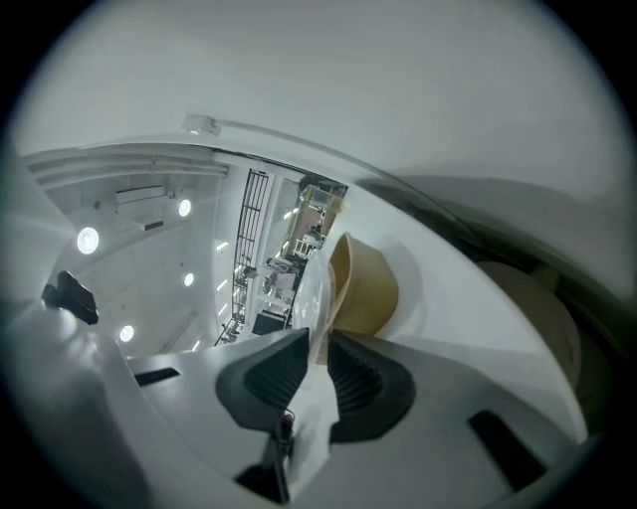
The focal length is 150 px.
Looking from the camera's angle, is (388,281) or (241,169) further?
(241,169)

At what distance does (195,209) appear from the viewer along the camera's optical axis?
12.377ft

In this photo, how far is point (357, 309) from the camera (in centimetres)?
15.9

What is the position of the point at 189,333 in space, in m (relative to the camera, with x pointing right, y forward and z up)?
(-5.967, 5.015, -3.510)

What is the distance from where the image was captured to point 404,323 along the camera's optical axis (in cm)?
15.9

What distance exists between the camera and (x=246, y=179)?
426.5 cm

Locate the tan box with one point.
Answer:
(365, 289)

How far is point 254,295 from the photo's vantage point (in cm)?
564.8

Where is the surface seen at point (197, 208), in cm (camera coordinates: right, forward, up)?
(-392.0, 382.7, 151.7)

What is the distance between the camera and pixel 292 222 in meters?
5.37

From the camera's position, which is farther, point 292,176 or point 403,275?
point 292,176

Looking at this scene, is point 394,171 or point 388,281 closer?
point 388,281

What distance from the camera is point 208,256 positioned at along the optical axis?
5.07m

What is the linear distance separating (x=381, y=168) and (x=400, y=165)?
7.8 cm

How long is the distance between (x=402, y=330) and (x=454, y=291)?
0.256ft

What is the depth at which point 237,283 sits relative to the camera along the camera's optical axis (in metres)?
5.66

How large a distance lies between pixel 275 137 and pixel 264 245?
502.9 centimetres

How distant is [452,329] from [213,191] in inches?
235.52
